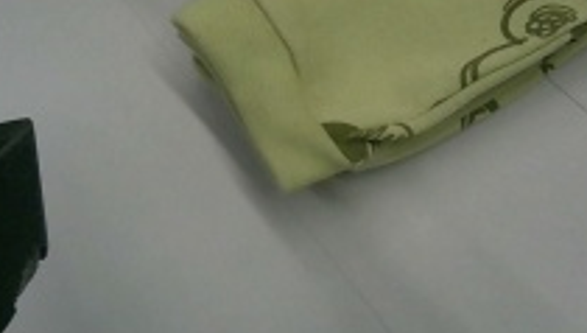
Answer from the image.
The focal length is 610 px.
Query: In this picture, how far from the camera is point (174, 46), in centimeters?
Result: around 22.3 centimeters
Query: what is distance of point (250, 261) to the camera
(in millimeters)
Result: around 191 millimeters
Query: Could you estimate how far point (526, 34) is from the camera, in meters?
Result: around 0.178 meters
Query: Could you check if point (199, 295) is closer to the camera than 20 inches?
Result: yes
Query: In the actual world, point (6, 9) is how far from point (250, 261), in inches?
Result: around 5.8 inches
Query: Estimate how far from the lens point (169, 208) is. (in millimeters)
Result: around 201 millimeters
